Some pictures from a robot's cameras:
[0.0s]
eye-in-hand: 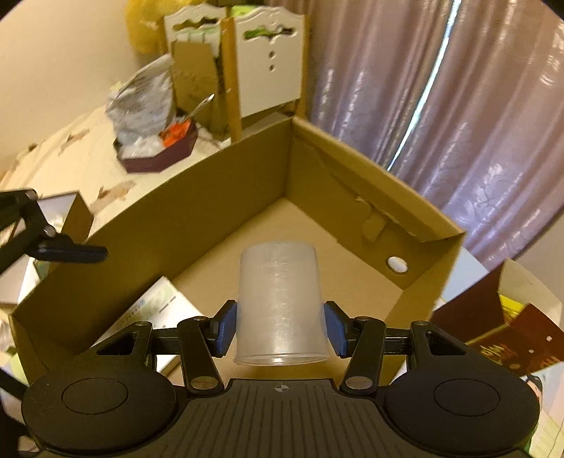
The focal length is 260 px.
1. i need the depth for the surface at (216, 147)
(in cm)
82.0
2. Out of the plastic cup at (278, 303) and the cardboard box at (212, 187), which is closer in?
plastic cup
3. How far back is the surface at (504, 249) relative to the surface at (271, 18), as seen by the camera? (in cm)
34.0
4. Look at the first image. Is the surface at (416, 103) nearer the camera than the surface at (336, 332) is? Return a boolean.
False
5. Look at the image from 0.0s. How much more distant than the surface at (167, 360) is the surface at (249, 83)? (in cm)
54.3
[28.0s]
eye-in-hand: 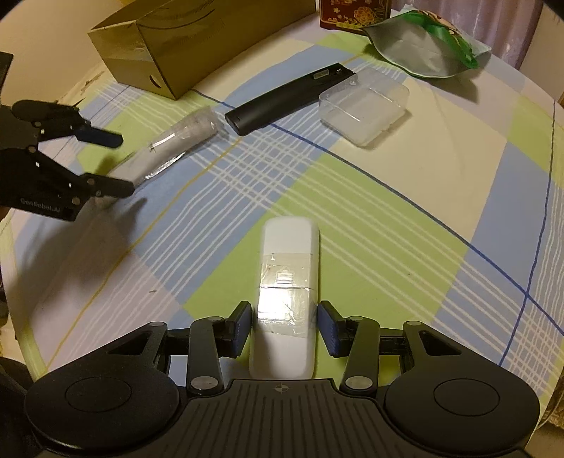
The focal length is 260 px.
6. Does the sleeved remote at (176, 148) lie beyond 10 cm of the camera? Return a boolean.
True
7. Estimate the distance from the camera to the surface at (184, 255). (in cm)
19.3
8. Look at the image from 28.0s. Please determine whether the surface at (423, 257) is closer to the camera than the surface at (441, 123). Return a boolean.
True
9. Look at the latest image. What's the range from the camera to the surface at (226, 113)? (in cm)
23.7
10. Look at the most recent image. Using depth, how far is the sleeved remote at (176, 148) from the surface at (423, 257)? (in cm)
23.4
